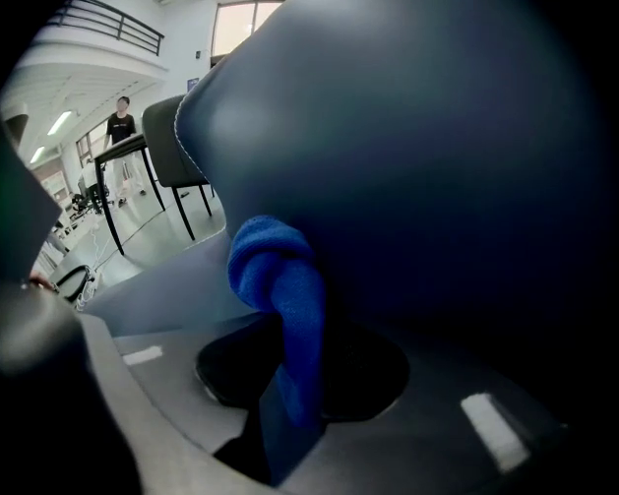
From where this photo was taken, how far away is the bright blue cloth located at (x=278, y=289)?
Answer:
8.7 cm
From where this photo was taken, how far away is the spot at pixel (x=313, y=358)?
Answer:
8.1 cm
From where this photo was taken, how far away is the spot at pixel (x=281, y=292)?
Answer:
8.5 cm
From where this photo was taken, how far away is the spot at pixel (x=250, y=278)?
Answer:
8.8 cm
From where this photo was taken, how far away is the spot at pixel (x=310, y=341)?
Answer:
8.0 cm
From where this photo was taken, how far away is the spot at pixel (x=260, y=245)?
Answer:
8.8 cm
